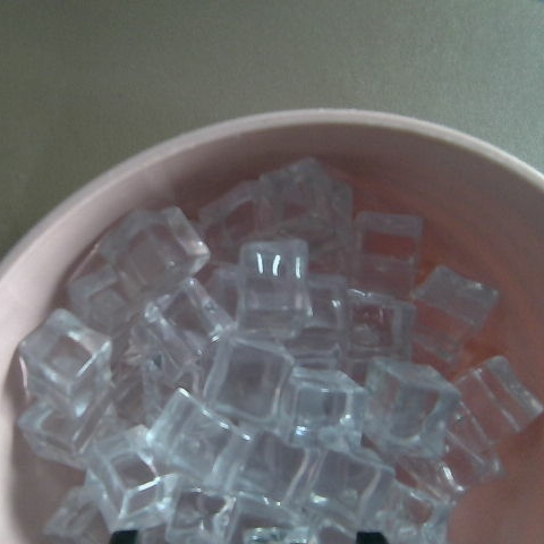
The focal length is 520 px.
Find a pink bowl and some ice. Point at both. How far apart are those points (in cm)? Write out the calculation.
Pink bowl: at (491, 212), depth ≈ 14.9 cm
Ice: at (274, 306), depth ≈ 16.5 cm
Difference across the image ≈ 6.6 cm
Depth difference = 16.5 - 14.9 = 1.6 cm
Straight-line distance = √(difference across the image² + depth difference²) = √(6.6² + 1.6²) = 6.8 cm
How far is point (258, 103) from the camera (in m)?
0.221
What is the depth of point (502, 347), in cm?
18.6
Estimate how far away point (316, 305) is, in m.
0.172
